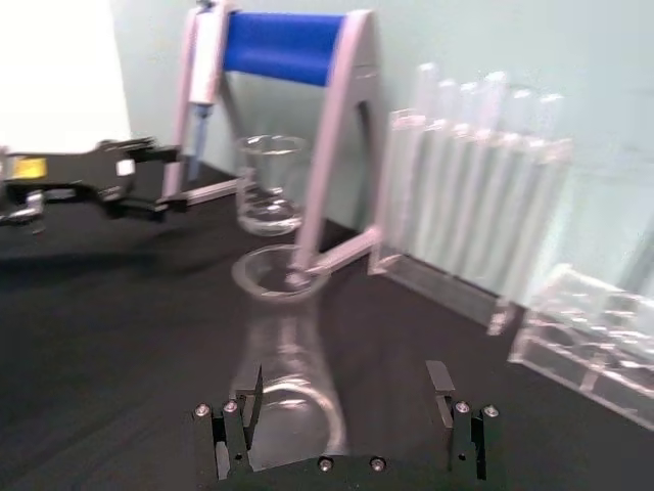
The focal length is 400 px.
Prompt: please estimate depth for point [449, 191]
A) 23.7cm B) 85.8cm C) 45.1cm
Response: C) 45.1cm

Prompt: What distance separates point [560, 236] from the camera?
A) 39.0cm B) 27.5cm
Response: A) 39.0cm

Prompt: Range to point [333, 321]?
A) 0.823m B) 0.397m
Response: B) 0.397m

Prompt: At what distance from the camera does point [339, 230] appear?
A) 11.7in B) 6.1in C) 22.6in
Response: C) 22.6in

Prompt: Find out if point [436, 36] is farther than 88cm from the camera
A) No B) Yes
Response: A) No

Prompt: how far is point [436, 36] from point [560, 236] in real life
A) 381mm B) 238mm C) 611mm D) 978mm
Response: B) 238mm

